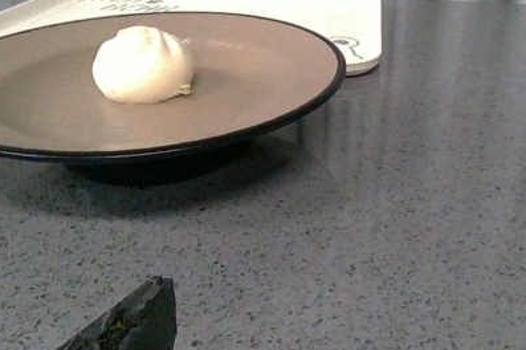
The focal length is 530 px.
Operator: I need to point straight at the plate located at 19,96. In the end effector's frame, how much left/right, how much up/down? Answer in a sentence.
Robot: It's 0.183 meters to the left and 0.037 meters down.
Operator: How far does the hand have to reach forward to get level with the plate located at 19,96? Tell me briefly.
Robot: 0.195 meters in the pointing direction.
